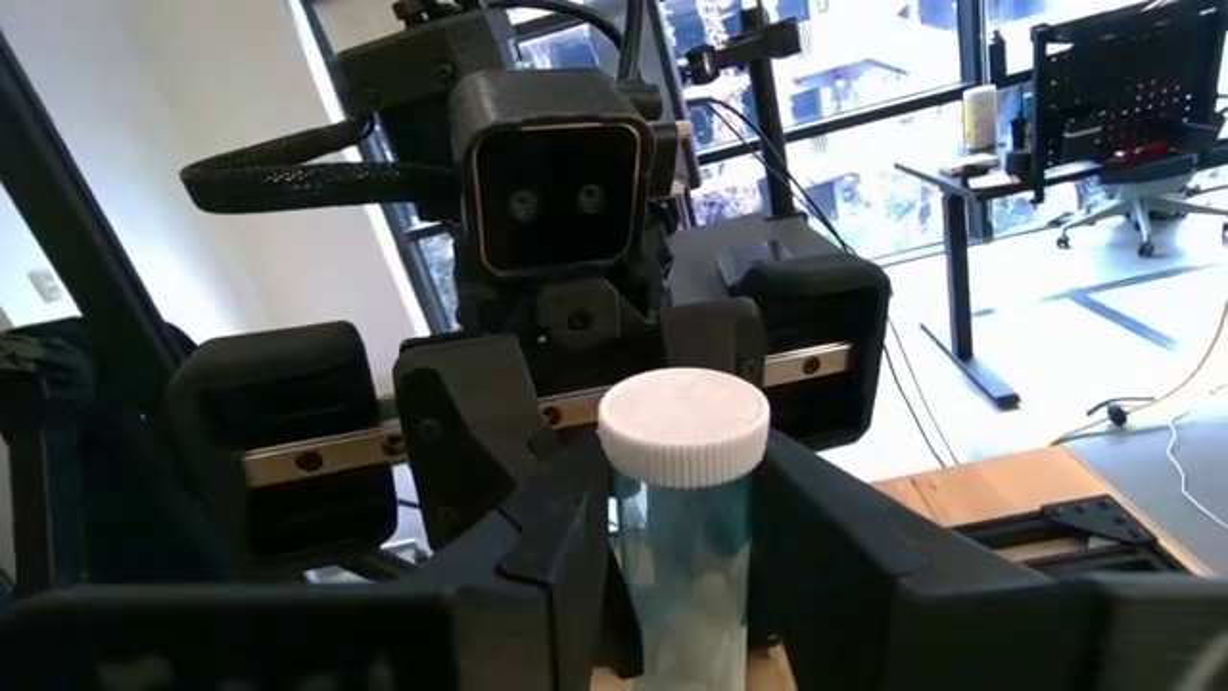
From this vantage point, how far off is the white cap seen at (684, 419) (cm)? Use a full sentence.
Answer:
Measured from the camera, the white cap seen at (684, 419) is 9.4 cm away.
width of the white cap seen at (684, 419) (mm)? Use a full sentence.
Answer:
The width across the white cap seen at (684, 419) works out to 25 mm.
